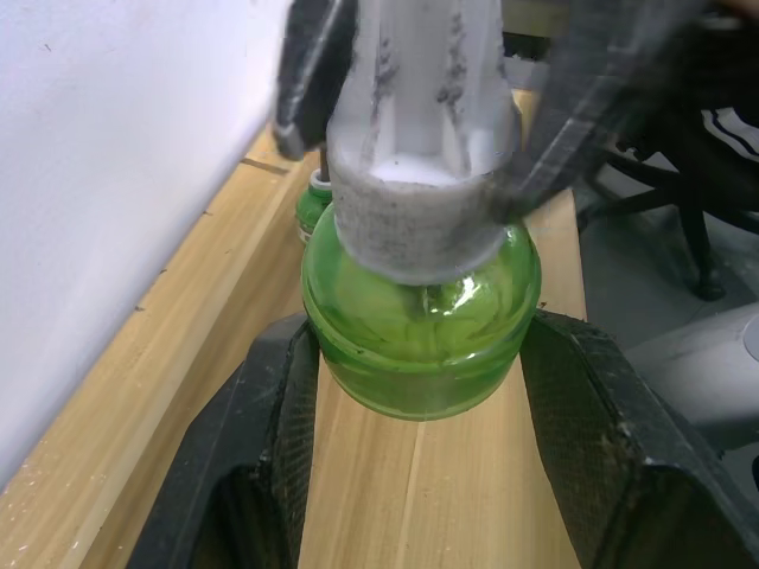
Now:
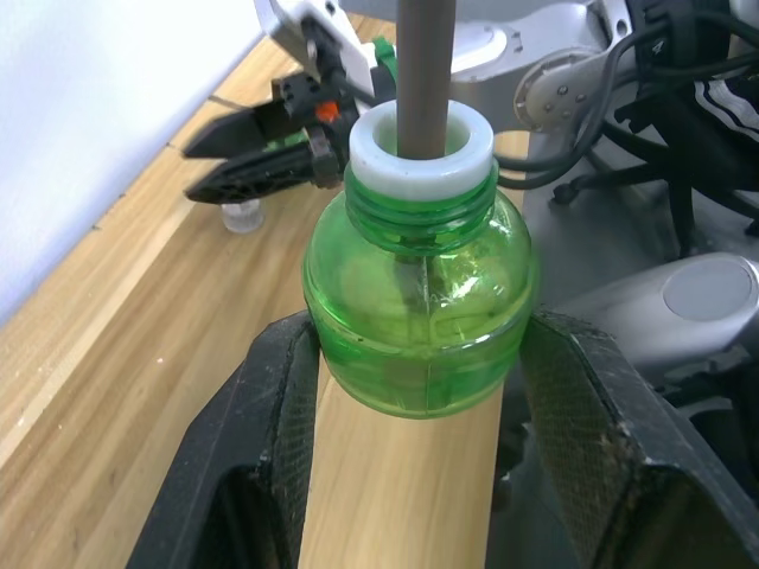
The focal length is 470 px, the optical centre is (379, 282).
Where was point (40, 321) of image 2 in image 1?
[89, 420]
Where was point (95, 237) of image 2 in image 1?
[138, 319]
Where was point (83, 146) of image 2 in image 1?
[124, 224]
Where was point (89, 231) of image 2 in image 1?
[132, 313]
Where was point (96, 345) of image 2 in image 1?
[152, 444]
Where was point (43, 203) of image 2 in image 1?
[86, 288]
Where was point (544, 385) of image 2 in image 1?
on the gripper
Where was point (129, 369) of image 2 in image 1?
hidden
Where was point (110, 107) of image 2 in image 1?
[150, 181]
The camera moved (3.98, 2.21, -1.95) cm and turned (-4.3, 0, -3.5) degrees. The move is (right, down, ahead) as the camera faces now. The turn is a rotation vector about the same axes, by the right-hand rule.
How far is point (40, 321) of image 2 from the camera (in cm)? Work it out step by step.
In image 1: (89, 420)
Lens distortion: small
With the camera's turn undone = (89, 420) rotated by (4.3, 0, 3.5) degrees = (87, 365)
Disparity in x = 87 − 40 = 47 px
Pixels from centre = 87 − 379 = -292 px
Depth = (focal length × move right − pixels from centre × move ahead) ÷ disparity = (470 × 3.98 − (-292) × (-1.95)) ÷ 47 = (1870.6 − 569.4) ÷ 47 = 1301.2 ÷ 47 = 27.7 cm
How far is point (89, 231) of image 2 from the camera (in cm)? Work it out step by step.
In image 1: (132, 313)
Lens distortion: small
With the camera's turn undone = (132, 313) rotated by (4.3, 0, 3.5) degrees = (132, 263)
Disparity in x = 132 − 89 = 43 px
Pixels from centre = 132 − 379 = -247 px
Depth = (focal length × move right − pixels from centre × move ahead) ÷ disparity = (470 × 3.98 − (-247) × (-1.95)) ÷ 43 = (1870.6 − 481.65) ÷ 43 = 1388.95 ÷ 43 = 32.3 cm
